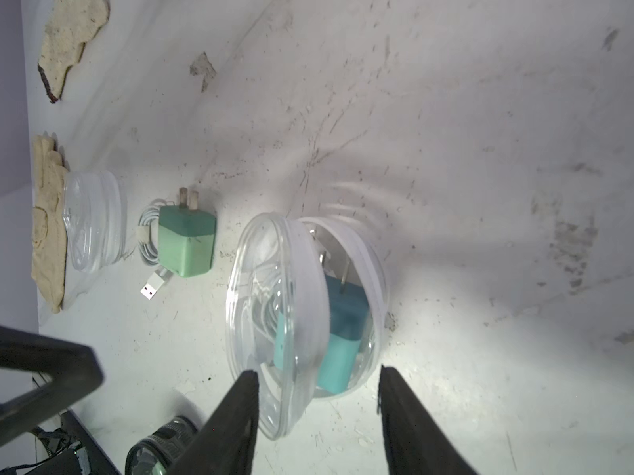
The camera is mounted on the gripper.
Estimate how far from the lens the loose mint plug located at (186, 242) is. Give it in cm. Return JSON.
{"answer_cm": 19.7}
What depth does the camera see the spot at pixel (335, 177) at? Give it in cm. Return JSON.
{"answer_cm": 15.7}
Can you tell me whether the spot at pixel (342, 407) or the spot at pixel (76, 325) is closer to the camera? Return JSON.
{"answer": "spot at pixel (342, 407)"}
